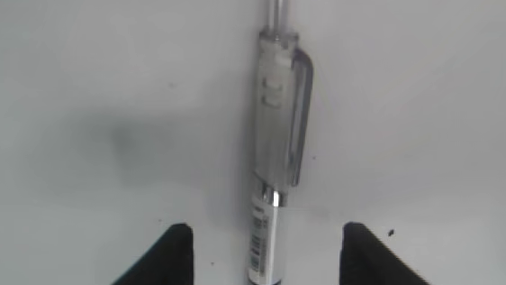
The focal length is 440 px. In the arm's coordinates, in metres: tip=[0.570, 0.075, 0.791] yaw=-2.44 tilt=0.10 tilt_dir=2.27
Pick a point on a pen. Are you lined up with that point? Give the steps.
Pen: at (284, 81)
Going straight down, the gripper lands at: (267, 217)
Error right in the image: about 0.003 m
Error up in the image: about 0.043 m
Image right, in the arm's axes = (cos(yaw), sin(yaw)) = (cos(-2.44), sin(-2.44)) = (-0.764, -0.645)
Image up, in the arm's axes = (-sin(yaw), cos(yaw)) = (0.645, -0.764)
Move = error right * image right + error up * image up = 0.003 * (-0.764, -0.645) + 0.043 * (0.645, -0.764) = (0.025, -0.035) m
Target = tip + move = (0.570, 0.075) + (0.025, -0.035) = (0.595, 0.040) m
Distance to move = sqrt(0.025^2 + (-0.035)^2) = 0.043 m
Lined up (within 0.02 m)? 0.043 >= 0.02, so no
